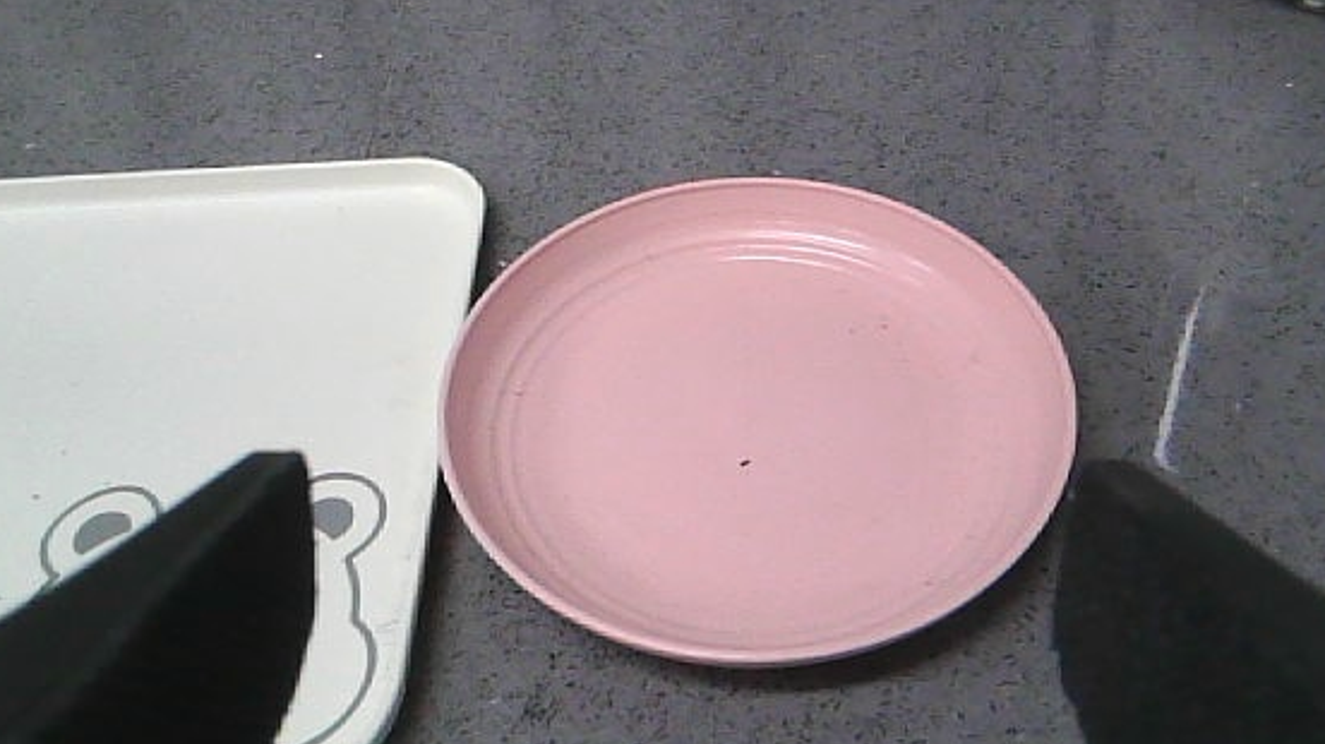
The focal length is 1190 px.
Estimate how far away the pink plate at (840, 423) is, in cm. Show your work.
Physical size ≈ 19.0 cm
Edge pixels: (442, 423), (1074, 423)
Apparent size = 1074 − 442 = 632 px
Depth = focal length × physical size ÷ apparent size = 1190 × 19.0 ÷ 632 = 35.8 cm
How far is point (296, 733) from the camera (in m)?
0.31
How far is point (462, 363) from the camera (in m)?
0.39
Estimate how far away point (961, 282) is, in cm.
41.0
